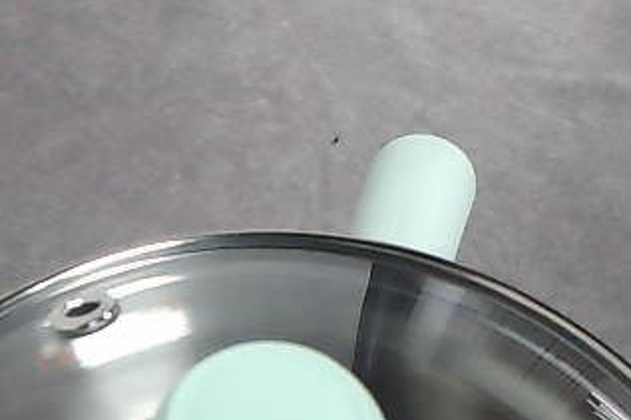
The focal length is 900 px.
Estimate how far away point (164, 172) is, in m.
0.438
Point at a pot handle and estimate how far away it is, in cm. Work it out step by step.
Position in the image: (420, 182)
Edges: (367, 178), (470, 206)
Size in pixels = sqrt((470 - 367)^2 + (206 - 178)^2) = 107 px
True size: about 3.0 cm
Depth = focal length * true size / size in pixels = 900 * 3.0 / 107 = 25.2 cm
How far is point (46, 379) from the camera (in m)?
0.189
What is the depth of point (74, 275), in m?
0.198
